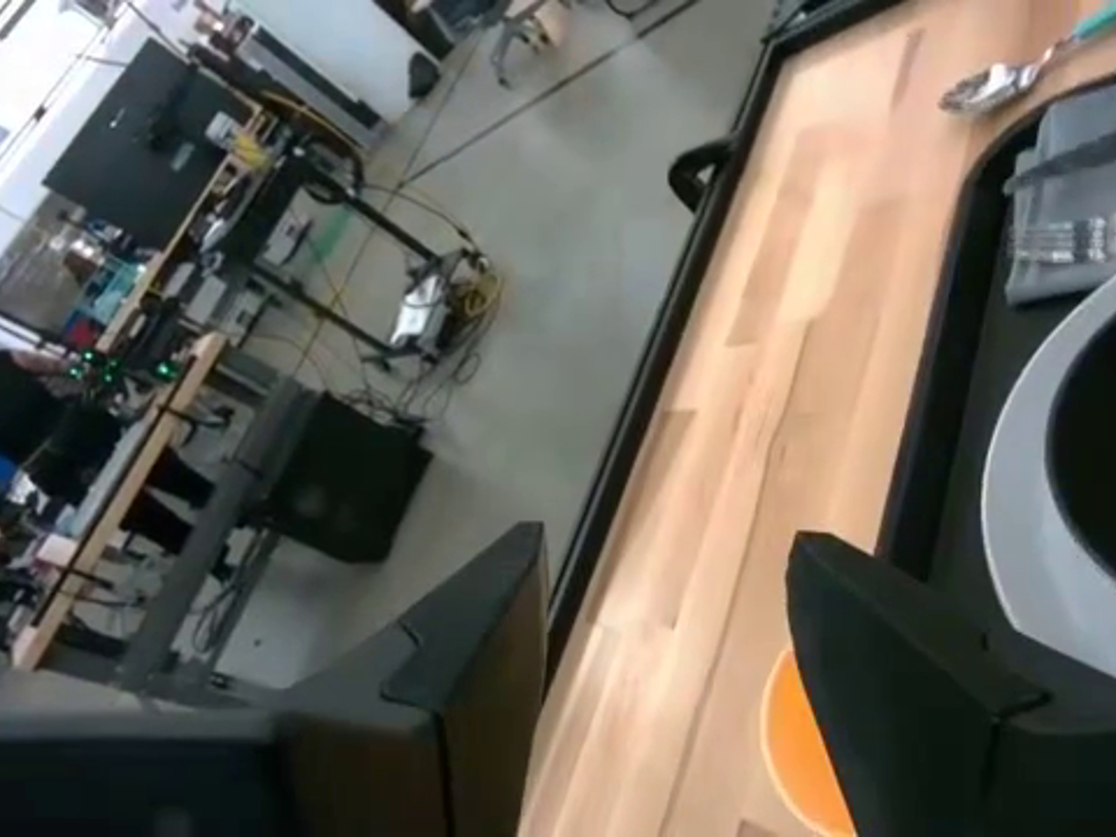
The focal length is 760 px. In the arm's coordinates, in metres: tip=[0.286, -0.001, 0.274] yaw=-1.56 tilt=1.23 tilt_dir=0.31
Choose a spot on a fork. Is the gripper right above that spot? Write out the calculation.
Fork: pixel (1093, 233)
Where the gripper would land: below the picture
Error right in the picture ≈ 0.116 m
Error up in the picture ≈ 0.283 m
Picture right, in the arm's axes = (cos(yaw), sin(yaw)) = (cos(-1.56), sin(-1.56)) = (0.011, -1.000)
Picture up, in the arm's axes = (-sin(yaw), cos(yaw)) = (1.000, 0.011)
Move = error right × picture right + error up × picture up = 0.116 × (0.011, -1.000) + 0.283 × (1.000, 0.011) = (0.284, -0.113) m
Goal = tip + move = (0.286, -0.001) + (0.284, -0.113) = (0.570, -0.114) m
Distance to move = √(0.284² + (-0.113)²) = 0.306 m
Lined up (within 0.02 m)? 0.306 ≥ 0.02, so no
